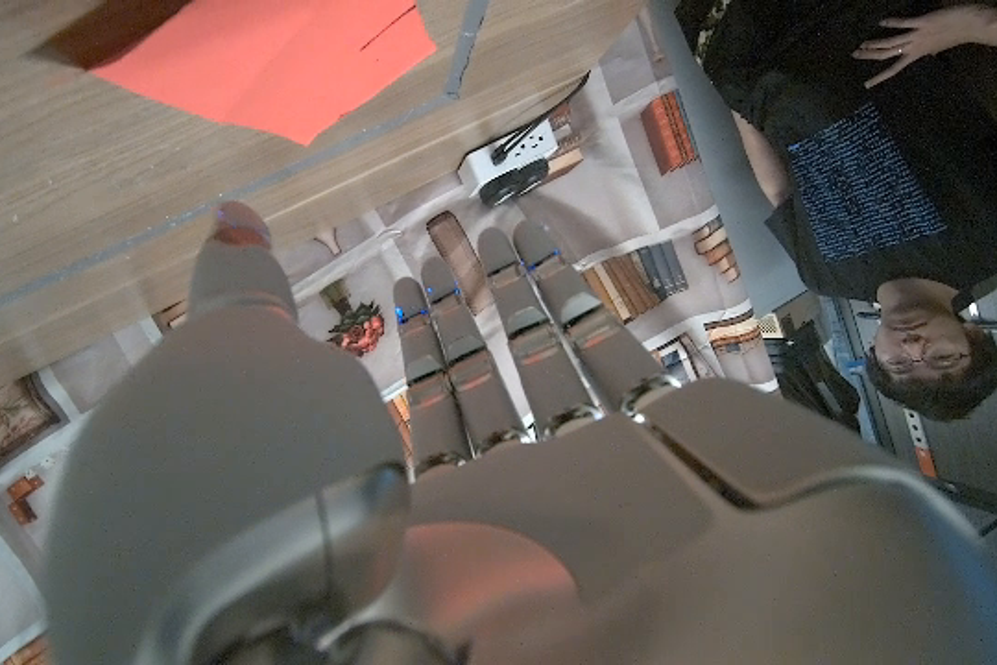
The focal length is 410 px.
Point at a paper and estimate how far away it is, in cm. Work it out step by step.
Position in the image: (270, 65)
Edge pixels: (95, 72), (403, 72)
Span in pixels = 403 - 95 = 308 px
Actual span: about 18.1 cm
Depth = focal length * actual span / span in pixels = 410 * 18.1 / 308 = 24.1 cm
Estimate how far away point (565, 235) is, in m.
0.683
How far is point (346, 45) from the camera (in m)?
0.243
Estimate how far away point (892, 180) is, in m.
0.945
